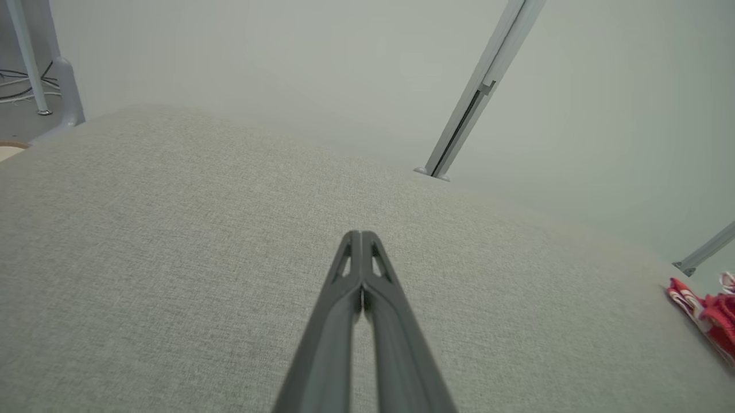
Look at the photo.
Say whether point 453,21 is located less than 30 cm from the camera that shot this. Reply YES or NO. NO
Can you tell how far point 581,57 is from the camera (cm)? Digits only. 63
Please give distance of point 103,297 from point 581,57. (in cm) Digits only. 91
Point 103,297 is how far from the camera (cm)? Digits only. 17
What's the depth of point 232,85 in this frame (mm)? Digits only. 695
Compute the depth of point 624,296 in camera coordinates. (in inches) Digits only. 14
